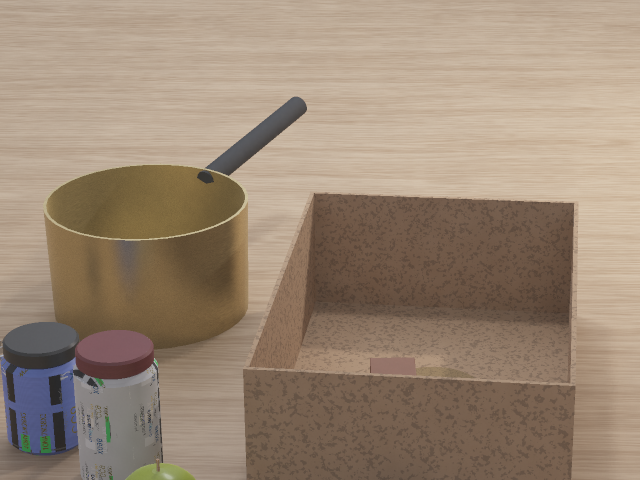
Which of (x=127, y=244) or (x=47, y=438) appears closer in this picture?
(x=47, y=438)

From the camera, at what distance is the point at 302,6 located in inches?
110.73

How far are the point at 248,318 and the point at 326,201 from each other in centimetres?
14.0

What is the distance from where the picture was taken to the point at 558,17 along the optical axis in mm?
2738

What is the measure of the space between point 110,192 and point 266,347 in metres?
0.409

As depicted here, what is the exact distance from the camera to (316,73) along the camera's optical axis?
2.503 m

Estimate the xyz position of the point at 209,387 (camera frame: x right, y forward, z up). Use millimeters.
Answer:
(-101, 1657, -135)

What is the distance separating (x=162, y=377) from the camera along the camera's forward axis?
167.7cm

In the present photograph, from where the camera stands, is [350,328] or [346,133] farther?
[346,133]

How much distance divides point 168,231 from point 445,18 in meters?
0.977

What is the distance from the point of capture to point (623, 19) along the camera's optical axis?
272.4 cm

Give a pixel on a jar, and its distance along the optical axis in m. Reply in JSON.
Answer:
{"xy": [117, 404], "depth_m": 1.448}

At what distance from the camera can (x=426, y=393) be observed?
141.5 cm

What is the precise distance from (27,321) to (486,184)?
1.962 ft

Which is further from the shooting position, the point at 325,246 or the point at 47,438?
the point at 325,246

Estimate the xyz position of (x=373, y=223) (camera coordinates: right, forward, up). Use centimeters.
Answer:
(5.2, 177.4, 1.6)

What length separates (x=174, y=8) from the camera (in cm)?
281.2

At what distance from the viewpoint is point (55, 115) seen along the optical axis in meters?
2.357
